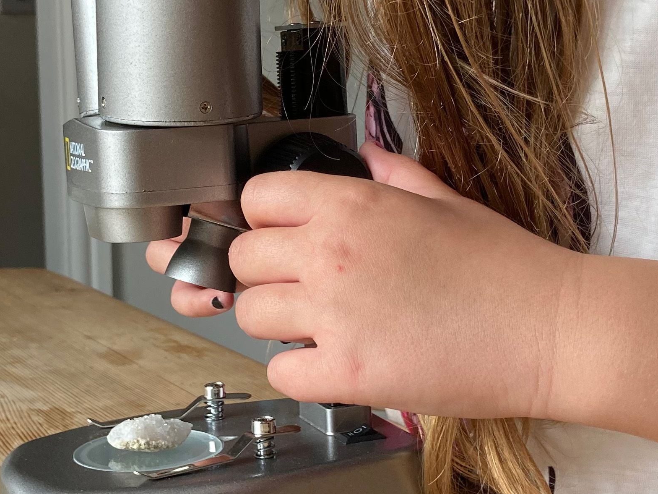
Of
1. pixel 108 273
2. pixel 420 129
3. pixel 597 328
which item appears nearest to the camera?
pixel 597 328

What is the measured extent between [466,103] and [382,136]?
0.15 meters

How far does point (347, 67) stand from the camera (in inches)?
26.1

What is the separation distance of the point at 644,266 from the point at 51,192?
8.54 feet

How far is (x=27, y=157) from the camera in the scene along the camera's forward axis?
3642mm

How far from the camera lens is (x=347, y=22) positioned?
0.59m

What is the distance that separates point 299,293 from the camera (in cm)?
52

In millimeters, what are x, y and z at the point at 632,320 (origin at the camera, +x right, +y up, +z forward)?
(119, -29, 482)

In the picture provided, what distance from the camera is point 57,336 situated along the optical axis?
3.30ft

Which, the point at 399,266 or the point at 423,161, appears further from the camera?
the point at 423,161

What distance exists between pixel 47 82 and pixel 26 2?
2.95ft

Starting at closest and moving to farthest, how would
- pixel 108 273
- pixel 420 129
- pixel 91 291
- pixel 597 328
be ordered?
pixel 597 328 < pixel 420 129 < pixel 91 291 < pixel 108 273

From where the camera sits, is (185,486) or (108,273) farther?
(108,273)

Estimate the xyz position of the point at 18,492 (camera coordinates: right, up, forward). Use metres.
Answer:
(-0.14, -0.11, 0.54)

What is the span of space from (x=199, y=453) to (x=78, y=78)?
0.63 feet

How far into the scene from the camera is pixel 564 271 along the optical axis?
0.49 metres

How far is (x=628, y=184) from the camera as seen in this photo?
599 millimetres

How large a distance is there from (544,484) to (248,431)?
144mm

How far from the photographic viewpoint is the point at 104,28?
503mm

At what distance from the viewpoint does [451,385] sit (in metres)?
0.50

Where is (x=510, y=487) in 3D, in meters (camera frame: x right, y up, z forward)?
(0.09, -0.11, 0.58)

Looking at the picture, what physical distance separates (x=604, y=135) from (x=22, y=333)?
1.97ft
